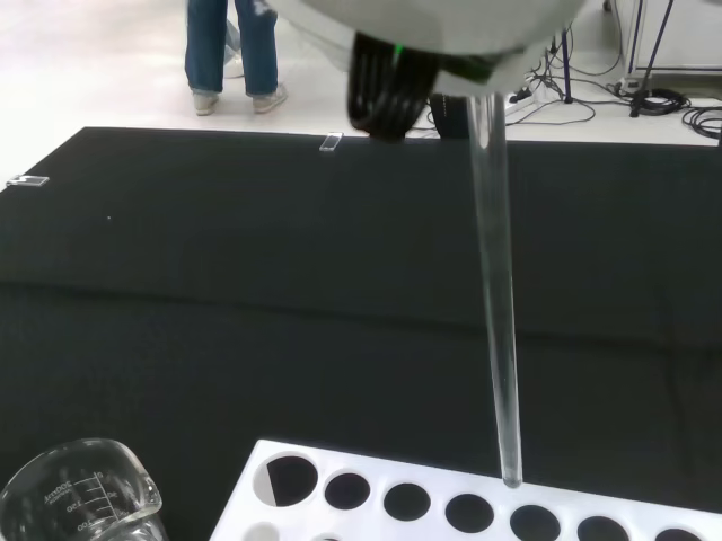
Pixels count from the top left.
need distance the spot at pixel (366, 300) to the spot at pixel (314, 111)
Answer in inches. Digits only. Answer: 88.4
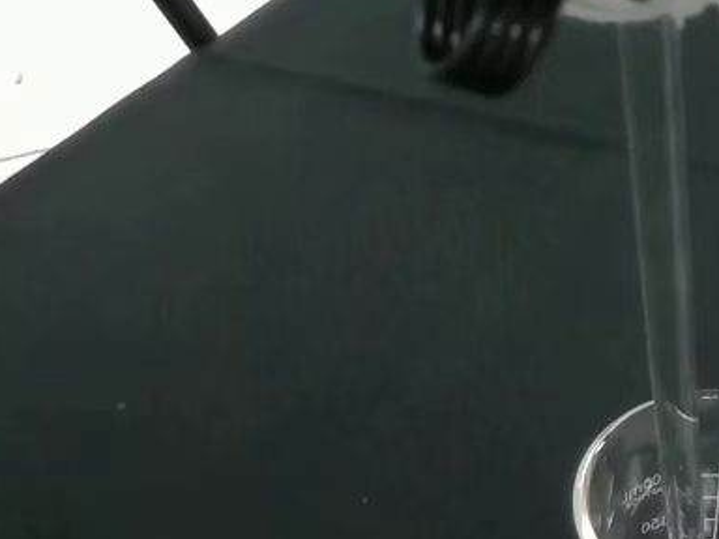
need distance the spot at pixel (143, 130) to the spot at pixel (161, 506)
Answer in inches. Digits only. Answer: 10.0
